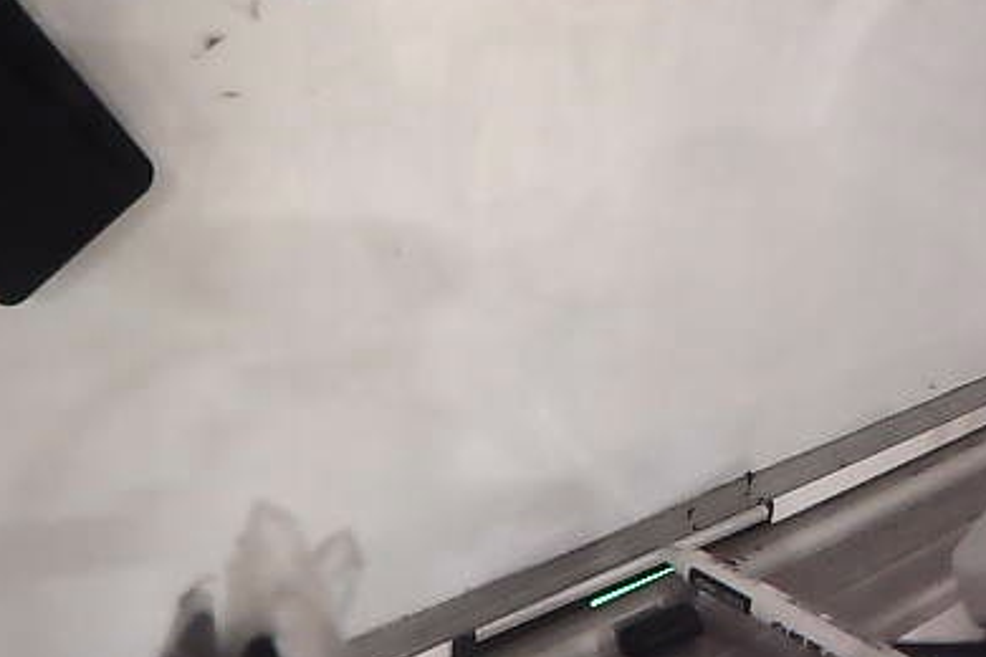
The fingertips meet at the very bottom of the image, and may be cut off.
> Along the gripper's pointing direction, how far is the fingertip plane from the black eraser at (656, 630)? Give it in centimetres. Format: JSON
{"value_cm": 25.7}
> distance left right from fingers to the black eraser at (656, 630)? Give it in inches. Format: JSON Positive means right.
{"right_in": 5.4}
